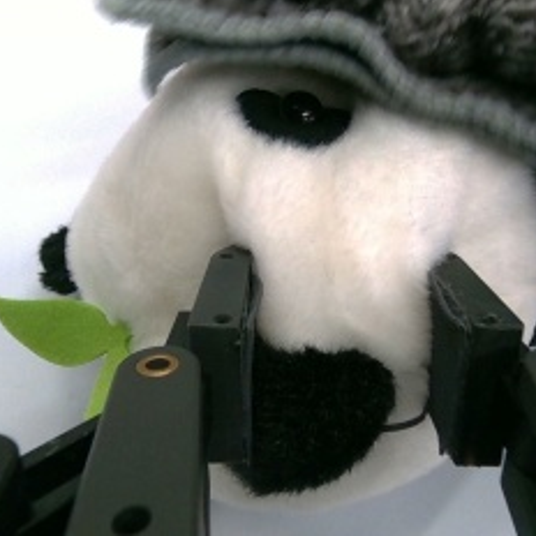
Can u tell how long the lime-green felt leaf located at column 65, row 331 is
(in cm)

Best guess, 2.8 cm.

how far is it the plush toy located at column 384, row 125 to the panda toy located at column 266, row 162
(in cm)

2.1 cm or so.

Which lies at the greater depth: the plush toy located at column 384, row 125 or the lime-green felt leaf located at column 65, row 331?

the lime-green felt leaf

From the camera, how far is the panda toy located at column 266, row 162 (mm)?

That's 85 mm.

